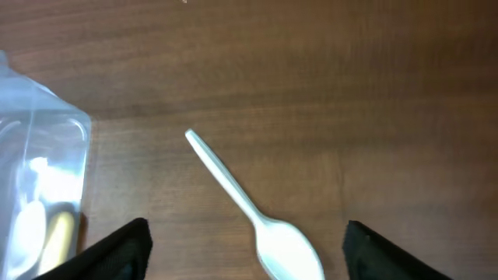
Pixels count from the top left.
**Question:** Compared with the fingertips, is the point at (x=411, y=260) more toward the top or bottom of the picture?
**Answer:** Bottom.

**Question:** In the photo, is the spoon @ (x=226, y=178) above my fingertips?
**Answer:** Yes.

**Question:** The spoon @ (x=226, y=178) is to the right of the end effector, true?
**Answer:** No.

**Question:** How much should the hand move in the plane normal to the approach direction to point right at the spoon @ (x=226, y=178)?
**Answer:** 1.9 cm left, 5.1 cm down.

